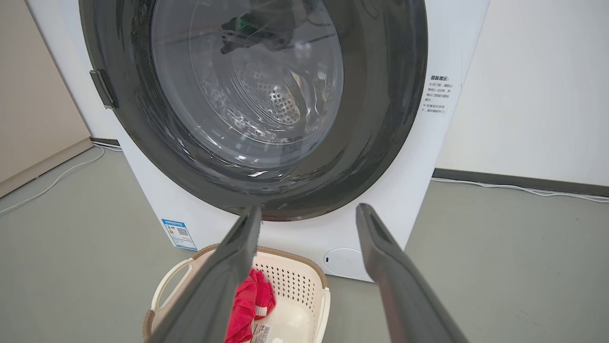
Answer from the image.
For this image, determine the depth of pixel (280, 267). Depth: 50.4 cm.
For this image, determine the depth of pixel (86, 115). Depth: 103.6 cm.
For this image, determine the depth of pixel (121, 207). Depth: 82.6 cm.
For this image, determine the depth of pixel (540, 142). Depth: 68.2 cm.
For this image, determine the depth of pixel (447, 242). Depth: 66.1 cm.
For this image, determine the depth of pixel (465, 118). Depth: 69.2 cm.
